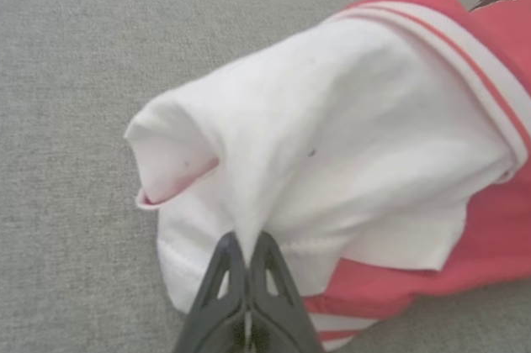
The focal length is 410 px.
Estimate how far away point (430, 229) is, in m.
0.127
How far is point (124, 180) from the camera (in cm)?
15.1
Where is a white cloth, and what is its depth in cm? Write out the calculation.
Position in the image: (330, 145)
Edges: (159, 221), (482, 111)
Size in the image = √((482 - 159)² + (221 - 111)²) = 341 px
Physical size ≈ 9.9 cm
Distance = focal length · physical size / size in the image = 410 · 9.9 / 341 = 11.9 cm
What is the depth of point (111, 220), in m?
0.140
